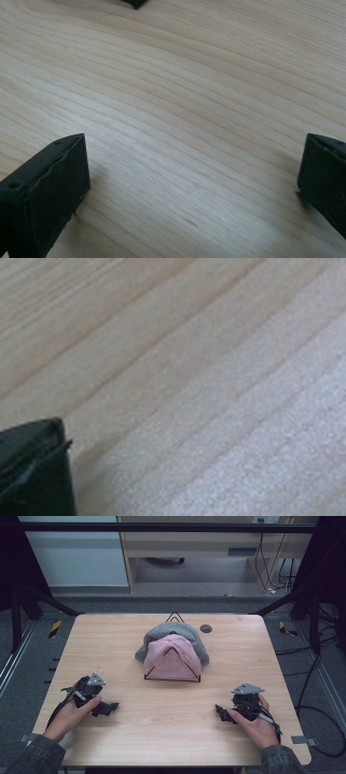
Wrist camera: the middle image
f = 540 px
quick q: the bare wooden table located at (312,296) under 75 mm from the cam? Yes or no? No.
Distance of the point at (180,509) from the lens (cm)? 10.0 cm.
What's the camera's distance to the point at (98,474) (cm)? 10.6 cm.
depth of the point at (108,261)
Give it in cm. 12.2 cm.
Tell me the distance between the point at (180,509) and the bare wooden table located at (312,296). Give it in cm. 5.1 cm.
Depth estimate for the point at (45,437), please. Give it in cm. 8.2 cm.
